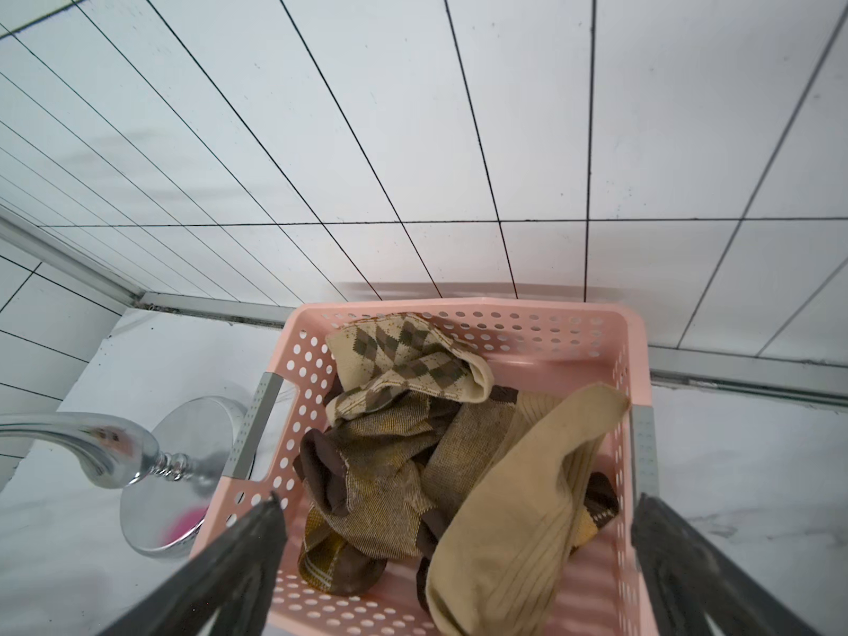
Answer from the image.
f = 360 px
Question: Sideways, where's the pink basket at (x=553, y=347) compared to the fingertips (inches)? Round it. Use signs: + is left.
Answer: -3

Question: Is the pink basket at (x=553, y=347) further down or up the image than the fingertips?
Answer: up

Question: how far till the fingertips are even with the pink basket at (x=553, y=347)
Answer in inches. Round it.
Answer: 7

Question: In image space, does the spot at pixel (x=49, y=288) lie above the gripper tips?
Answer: yes

